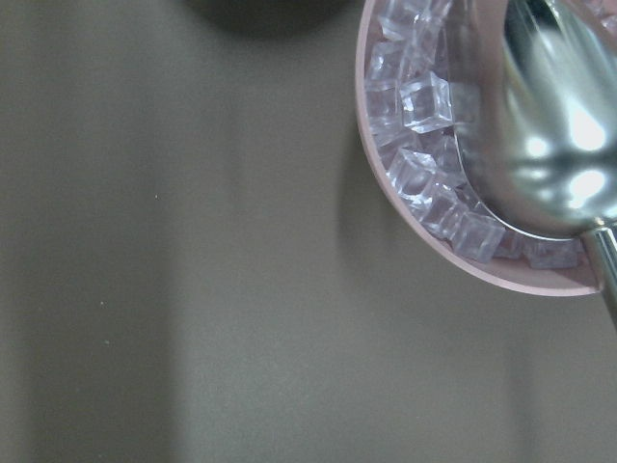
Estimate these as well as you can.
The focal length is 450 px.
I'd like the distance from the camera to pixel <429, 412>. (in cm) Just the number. 31
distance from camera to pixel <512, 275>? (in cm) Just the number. 22
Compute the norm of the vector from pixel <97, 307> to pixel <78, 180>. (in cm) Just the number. 8
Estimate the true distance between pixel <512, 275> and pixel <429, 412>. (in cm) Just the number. 14
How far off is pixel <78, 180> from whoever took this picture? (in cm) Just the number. 28
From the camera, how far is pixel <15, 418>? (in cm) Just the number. 28
